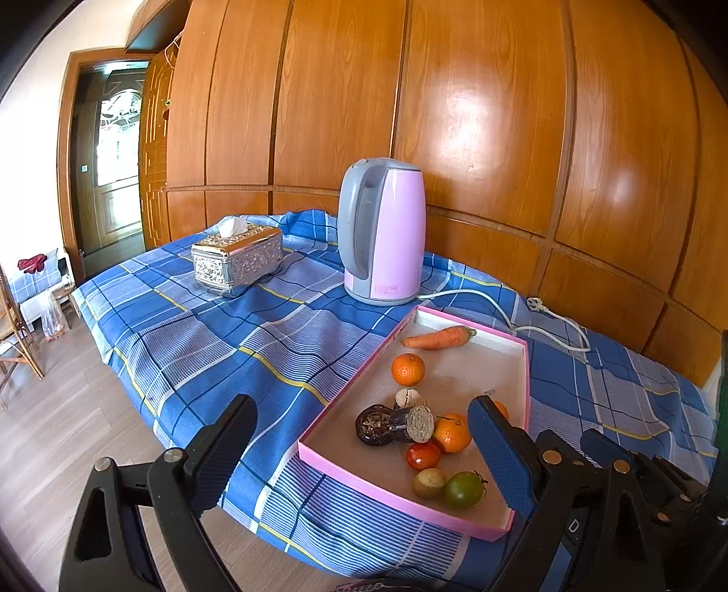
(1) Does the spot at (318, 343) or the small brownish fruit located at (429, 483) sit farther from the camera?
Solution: I'd go with the spot at (318, 343).
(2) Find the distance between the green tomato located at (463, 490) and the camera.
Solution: The depth is 17.9 centimetres.
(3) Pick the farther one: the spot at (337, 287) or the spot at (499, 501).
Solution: The spot at (337, 287) sits farther back.
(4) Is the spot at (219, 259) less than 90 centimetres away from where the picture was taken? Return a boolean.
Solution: true
